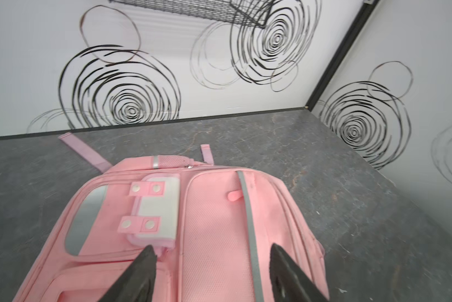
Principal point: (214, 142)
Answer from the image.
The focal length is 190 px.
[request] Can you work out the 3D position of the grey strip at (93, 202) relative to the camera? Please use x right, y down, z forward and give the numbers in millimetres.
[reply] [-195, 83, 299]
